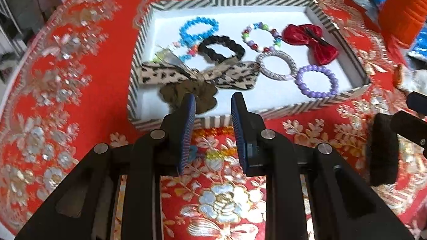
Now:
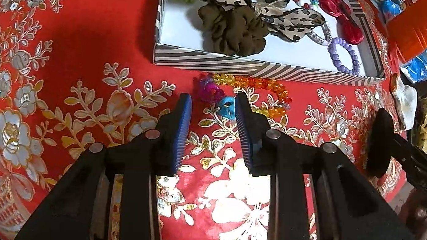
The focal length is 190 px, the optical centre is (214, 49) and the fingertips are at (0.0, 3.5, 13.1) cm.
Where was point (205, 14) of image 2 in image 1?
[163, 92]
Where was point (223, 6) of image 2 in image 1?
[172, 84]
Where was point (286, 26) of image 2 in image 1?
[230, 81]
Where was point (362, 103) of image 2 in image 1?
[350, 118]
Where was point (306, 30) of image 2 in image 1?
[254, 77]
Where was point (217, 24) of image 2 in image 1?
[171, 97]
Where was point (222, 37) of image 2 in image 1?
[175, 106]
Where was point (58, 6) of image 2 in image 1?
[78, 100]
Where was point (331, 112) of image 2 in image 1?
[305, 139]
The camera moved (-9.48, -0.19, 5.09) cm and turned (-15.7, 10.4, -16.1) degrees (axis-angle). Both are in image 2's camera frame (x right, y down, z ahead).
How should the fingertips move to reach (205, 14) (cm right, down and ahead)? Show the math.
Match in image 1: (163, 92)
Lens distortion: small
With the camera's turn undone = (163, 92) rotated by (15.7, -10.4, 16.1) degrees = (122, 19)
Shift in x = 122 - 205 = -83 px
Pixels from centre = 122 - 214 = -92 px
Depth = (focal length * move right - pixels from centre * move ahead) / shift = (190 * (-9.48) - (-92) * 5.09) / (-83) = (-1801.2 - (-468.28)) / (-83) = -1332.92 / (-83) = 16.1 cm
Right of the camera ~ -0.8 cm
Down from the camera ~ -3.1 cm
From the fingertips = (right, down, depth) - fingertips = (-0.8, -3.1, 16.1) - (0.0, 3.5, 13.1) = (-0.8, -6.6, 3.0) cm
Between the fingers? no
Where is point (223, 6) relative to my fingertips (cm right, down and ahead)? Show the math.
Match in image 1: (172, 84)
Lens distortion: small
With the camera's turn undone = (172, 84) rotated by (15.7, -10.4, 16.1) degrees = (133, 14)
Shift in x = 133 - 223 = -90 px
Pixels from centre = 133 - 214 = -81 px
Depth = (focal length * move right - pixels from centre * move ahead) / shift = (190 * (-9.48) - (-81) * 5.09) / (-90) = (-1801.2 - (-412.29)) / (-90) = -1388.91 / (-90) = 15.4 cm
Right of the camera = (x - centre x) * depth / focal length = (223 - 214) * 15.4 / 190 = 0.7 cm
Down from the camera = (y - centre y) * depth / focal length = (6 - 49) * 15.4 / 190 = -3.5 cm
From the fingertips = (right, down, depth) - fingertips = (0.7, -3.5, 15.4) - (0.0, 3.5, 13.1) = (0.7, -7.0, 2.3) cm
Between the fingers? no
